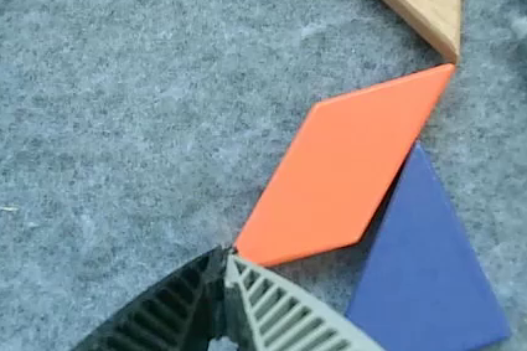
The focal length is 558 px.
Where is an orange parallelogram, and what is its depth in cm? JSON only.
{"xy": [345, 167], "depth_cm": 13.1}
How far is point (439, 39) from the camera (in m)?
0.134
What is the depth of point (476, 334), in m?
0.121
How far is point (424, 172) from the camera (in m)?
0.128
